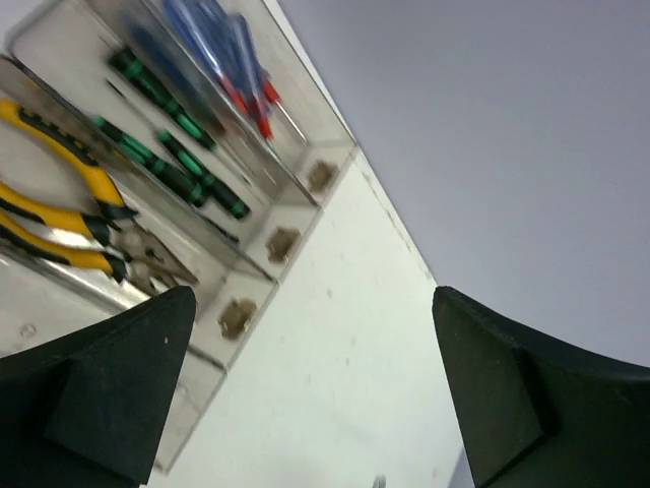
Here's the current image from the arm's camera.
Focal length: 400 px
If a card slides sideways across the lens and the slim screwdriver seen at column 219, row 190 is still visible after the handle seen at column 59, row 141 is hidden, which side did the card come from, right or left? Answer: left
Is it false that the handle seen at column 59, row 141 sits left of the photo's centre? Answer: no
